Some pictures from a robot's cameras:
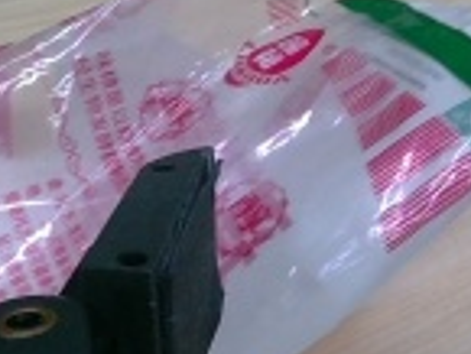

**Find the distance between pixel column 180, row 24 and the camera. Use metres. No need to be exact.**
Around 0.19 metres.

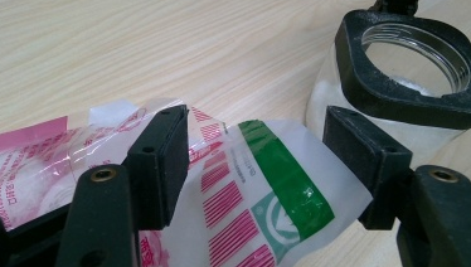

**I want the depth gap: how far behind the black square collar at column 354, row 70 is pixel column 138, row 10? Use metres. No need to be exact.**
Around 0.15 metres.

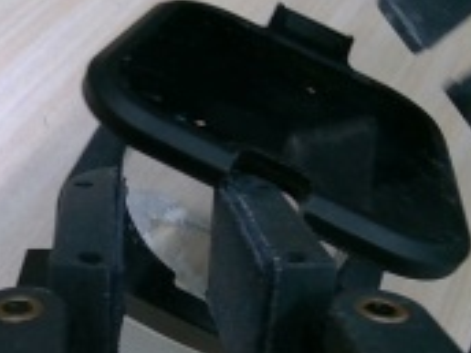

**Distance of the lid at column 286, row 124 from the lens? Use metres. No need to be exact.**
Around 0.14 metres.

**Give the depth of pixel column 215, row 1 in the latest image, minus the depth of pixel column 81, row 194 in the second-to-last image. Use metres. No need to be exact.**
0.23 metres.

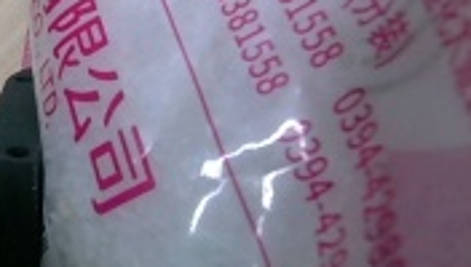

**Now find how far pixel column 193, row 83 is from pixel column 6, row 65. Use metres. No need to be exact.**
Around 0.09 metres.

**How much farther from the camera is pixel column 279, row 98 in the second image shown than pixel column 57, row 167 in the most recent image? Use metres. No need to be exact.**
0.14 metres.

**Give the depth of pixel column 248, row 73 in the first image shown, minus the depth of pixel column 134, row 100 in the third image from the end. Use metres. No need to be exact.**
-0.03 metres.

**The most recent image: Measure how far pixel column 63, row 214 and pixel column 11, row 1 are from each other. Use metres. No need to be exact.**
Around 0.11 metres.

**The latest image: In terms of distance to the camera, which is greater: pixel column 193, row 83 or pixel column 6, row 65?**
Pixel column 6, row 65.

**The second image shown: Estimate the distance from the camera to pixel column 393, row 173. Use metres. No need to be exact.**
Around 0.07 metres.

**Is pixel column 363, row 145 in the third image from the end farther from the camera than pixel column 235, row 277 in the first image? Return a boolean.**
False

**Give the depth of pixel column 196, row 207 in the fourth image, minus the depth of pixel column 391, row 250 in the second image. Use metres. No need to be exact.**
-0.09 metres.

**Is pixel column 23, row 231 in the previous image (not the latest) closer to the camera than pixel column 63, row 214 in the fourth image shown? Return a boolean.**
False

